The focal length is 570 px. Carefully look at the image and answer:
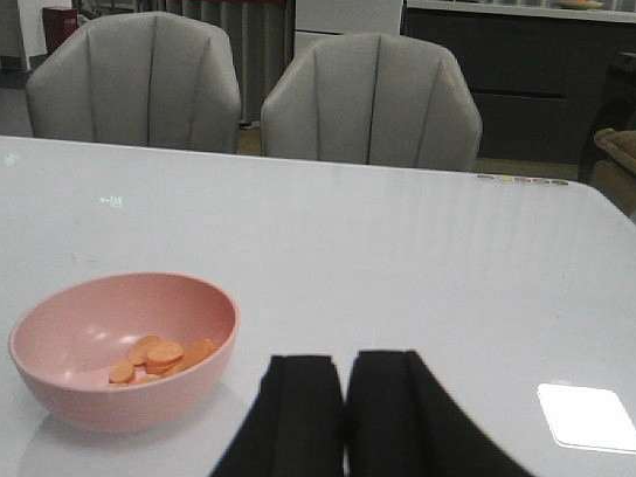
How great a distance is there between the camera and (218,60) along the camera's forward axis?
129.9cm

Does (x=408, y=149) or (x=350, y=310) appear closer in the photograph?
(x=350, y=310)

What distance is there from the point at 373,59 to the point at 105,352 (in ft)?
3.507

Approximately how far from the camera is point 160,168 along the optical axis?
832 mm

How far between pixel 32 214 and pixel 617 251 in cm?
65.9

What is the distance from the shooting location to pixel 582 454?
1.173 feet

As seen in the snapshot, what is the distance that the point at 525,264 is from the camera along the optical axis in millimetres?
601

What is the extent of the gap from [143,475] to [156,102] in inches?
46.41

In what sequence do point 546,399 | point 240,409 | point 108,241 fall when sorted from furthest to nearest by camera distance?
point 108,241 → point 546,399 → point 240,409

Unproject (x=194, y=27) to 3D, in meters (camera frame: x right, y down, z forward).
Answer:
(-0.287, -0.492, 1.356)

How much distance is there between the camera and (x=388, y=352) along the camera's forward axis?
108 millimetres

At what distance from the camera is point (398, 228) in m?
0.673

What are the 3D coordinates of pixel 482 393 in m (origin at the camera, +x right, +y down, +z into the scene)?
(0.116, 0.109, 0.405)

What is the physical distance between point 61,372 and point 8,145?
660mm

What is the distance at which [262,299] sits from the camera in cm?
50.9

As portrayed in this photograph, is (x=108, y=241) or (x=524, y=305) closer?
(x=524, y=305)

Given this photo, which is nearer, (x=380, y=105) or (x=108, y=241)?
(x=108, y=241)

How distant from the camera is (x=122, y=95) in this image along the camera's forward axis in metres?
1.364

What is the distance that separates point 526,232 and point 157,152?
55.9 cm

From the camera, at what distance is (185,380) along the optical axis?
0.310 metres

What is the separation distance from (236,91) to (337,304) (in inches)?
34.60

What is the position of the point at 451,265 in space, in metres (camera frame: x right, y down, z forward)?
(0.138, 0.028, 0.589)

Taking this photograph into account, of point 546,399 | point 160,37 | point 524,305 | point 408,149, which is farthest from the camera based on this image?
point 160,37
